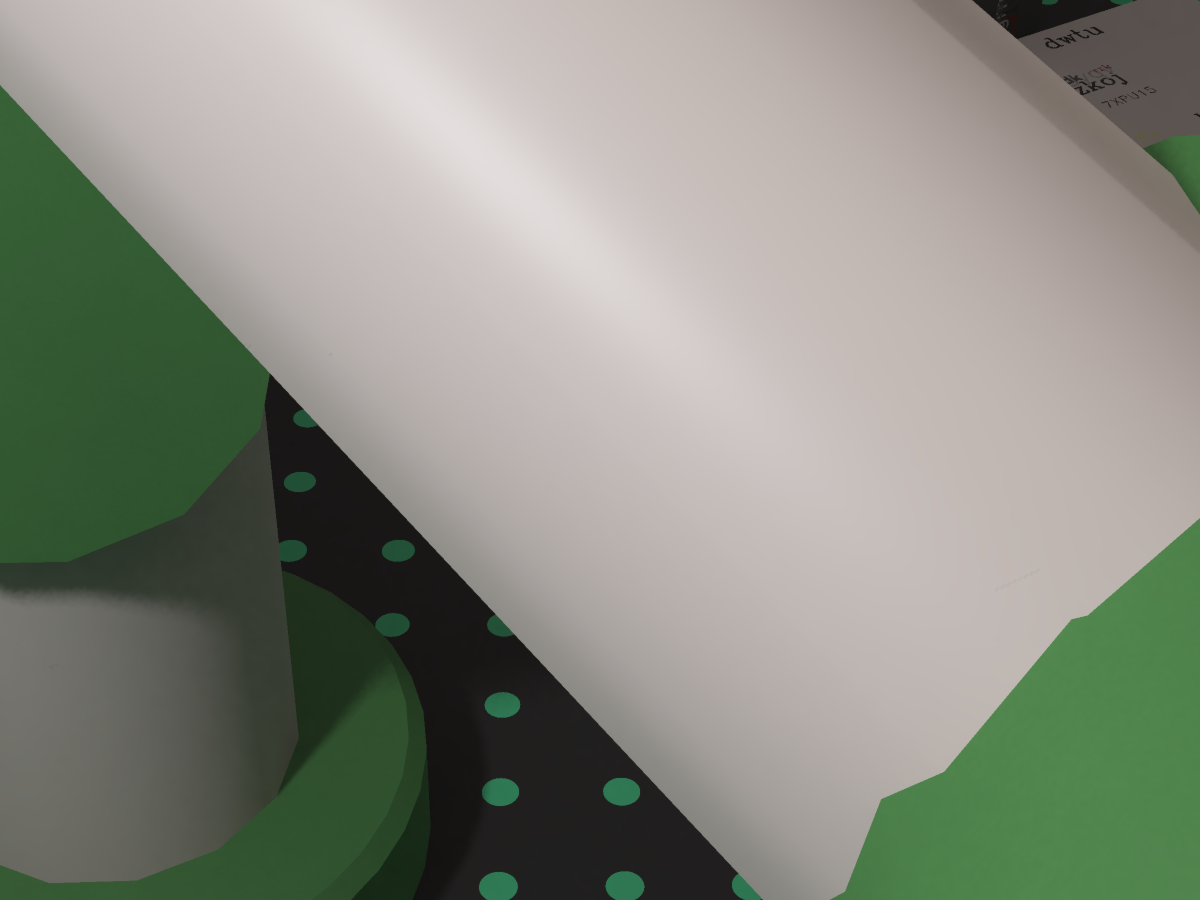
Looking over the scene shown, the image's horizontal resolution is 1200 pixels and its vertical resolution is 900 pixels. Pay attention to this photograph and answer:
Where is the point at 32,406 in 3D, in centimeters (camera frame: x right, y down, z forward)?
(-9.6, -0.7, 37.3)

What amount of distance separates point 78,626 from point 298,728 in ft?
0.310

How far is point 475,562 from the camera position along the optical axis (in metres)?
0.229

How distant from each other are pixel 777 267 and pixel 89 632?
0.263 m

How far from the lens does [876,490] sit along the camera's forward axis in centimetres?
19.6

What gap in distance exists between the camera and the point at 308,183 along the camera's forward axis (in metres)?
0.220

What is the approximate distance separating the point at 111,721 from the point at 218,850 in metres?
0.052

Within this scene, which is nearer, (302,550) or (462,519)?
(462,519)

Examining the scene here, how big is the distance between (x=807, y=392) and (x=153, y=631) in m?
0.267

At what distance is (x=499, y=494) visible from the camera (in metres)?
0.217

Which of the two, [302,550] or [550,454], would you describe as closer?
[550,454]

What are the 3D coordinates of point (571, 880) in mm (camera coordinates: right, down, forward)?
(-7, 102, 524)

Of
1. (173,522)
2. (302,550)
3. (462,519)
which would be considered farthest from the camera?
(302,550)

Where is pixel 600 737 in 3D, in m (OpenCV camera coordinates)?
(0.000, 0.073, 0.560)

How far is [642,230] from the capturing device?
0.204 meters

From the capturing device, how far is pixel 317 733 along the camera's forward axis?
51.2 centimetres

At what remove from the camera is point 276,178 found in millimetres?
222

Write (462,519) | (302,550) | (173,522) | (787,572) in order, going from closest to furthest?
(787,572) < (462,519) < (173,522) < (302,550)

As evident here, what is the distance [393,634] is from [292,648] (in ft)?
0.190

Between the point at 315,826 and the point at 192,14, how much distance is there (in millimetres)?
297

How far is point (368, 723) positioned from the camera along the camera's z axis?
515mm

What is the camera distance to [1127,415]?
0.194m
